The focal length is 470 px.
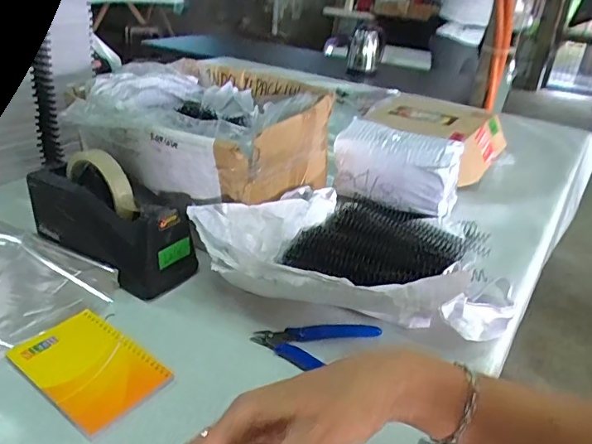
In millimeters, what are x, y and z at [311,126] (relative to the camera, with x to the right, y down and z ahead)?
(20, -124, 610)

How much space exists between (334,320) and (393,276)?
0.086 m

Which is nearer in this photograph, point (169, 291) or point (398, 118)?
point (169, 291)

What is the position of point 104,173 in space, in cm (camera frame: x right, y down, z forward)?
(-21.2, -5.4, 52.3)

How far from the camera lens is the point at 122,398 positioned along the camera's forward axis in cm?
39.0

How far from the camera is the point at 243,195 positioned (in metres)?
0.526

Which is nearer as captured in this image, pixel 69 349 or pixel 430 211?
pixel 69 349

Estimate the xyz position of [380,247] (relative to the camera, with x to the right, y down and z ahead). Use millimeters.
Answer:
(105, 31, 586)

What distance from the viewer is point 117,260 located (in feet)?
1.675

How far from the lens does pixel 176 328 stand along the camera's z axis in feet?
1.558

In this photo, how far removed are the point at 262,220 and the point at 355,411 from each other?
322 millimetres

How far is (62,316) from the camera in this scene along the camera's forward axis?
487 mm

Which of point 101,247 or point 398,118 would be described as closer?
point 101,247

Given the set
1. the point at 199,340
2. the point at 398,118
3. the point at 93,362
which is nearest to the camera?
the point at 93,362

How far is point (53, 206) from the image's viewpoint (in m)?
0.544

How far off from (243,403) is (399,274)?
0.991 ft

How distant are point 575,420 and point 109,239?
45.0 cm

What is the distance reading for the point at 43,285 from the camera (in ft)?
1.704

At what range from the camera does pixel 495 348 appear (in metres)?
0.465

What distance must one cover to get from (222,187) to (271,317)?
15.1 cm

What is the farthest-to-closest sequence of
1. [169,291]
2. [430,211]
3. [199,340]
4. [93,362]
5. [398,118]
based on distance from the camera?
[398,118] → [430,211] → [169,291] → [199,340] → [93,362]

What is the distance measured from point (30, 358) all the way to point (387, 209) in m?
0.489

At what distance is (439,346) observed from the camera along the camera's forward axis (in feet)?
1.571
